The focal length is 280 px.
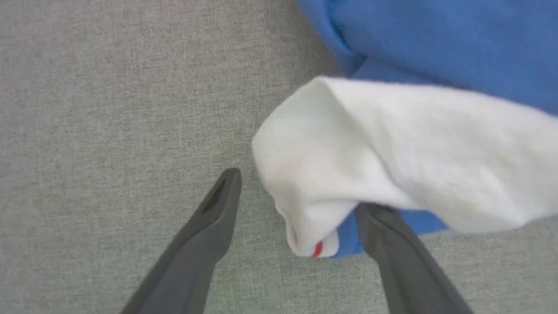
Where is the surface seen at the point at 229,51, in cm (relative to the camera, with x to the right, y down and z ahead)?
(-2.4, -5.2, 13.6)

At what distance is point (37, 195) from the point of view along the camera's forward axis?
0.430 feet

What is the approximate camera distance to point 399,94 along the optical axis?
7.4cm

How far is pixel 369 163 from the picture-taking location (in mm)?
78

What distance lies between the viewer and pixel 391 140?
7.5 cm

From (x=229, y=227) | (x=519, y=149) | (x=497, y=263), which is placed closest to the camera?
(x=519, y=149)

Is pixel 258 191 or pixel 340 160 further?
pixel 258 191

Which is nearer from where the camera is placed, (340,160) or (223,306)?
(340,160)

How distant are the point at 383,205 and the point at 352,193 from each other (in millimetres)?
15

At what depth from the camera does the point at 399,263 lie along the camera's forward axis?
7.0 cm

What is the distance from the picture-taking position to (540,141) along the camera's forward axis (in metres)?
0.064

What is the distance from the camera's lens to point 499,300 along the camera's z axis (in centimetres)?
12.2

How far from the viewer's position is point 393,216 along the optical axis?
3.26 inches

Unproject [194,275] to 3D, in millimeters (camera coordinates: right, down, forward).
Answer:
(-21, 30, 69)

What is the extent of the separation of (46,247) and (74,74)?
0.086 m

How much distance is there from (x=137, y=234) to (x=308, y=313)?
87 millimetres

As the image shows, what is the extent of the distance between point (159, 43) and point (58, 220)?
0.325 feet
